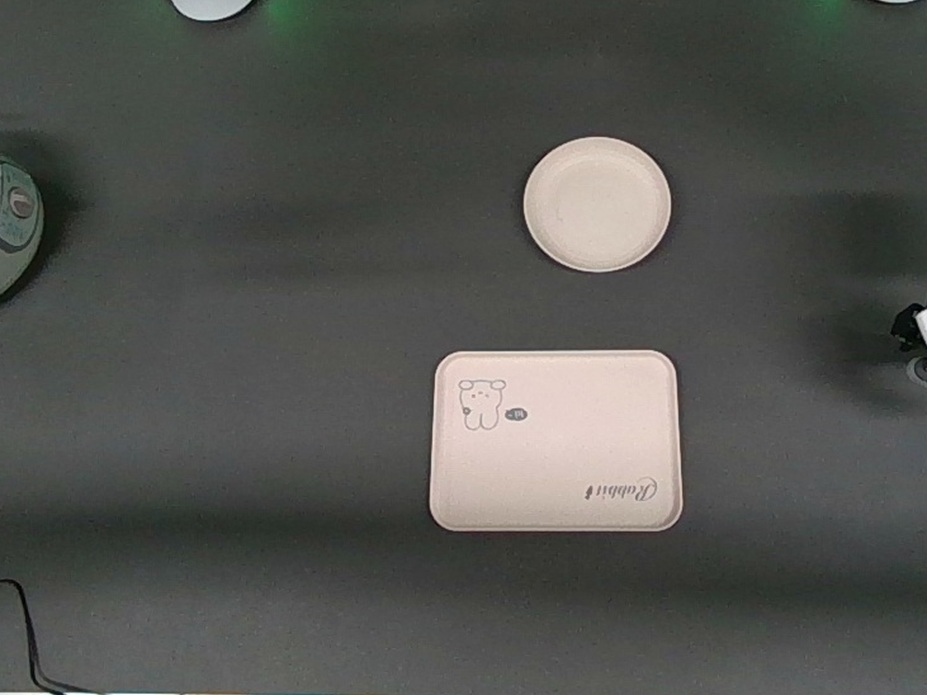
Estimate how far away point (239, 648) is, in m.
0.956
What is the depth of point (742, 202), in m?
1.125
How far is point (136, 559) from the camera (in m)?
0.998
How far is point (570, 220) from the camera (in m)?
1.121
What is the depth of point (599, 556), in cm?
97.9
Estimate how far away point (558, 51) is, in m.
1.212
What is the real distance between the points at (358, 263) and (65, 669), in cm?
58.2
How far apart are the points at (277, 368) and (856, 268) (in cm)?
76.7
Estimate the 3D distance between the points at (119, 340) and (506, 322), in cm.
51.3
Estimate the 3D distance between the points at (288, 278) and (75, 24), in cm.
56.3
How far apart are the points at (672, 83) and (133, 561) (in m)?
0.943
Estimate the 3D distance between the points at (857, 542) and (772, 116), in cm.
57.0
